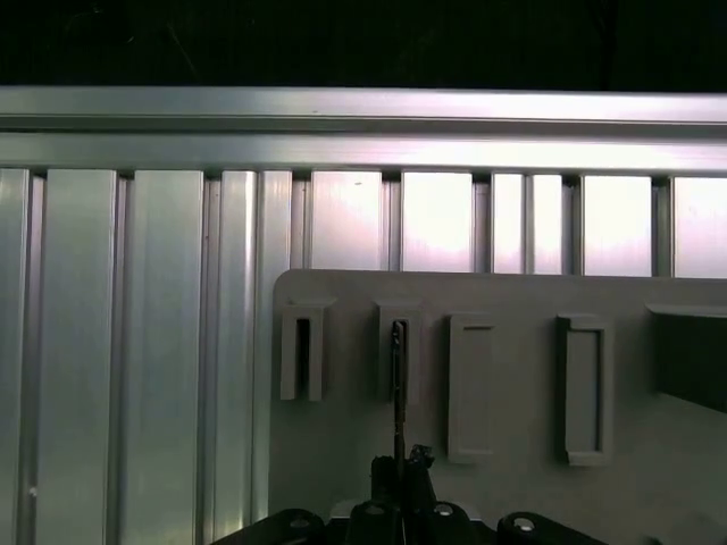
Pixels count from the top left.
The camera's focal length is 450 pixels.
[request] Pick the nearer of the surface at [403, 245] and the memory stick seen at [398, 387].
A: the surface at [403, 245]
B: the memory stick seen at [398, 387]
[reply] B
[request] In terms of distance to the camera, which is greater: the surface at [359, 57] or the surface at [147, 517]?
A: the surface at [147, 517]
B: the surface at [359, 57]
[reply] B
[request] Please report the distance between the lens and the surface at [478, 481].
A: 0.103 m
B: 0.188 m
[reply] B
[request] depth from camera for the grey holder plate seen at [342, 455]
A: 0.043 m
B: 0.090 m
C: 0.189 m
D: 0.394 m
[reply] C
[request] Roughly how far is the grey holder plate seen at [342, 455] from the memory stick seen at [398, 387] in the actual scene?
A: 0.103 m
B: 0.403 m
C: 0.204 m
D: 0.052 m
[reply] D
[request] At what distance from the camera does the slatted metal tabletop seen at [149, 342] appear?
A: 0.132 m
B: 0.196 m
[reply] B
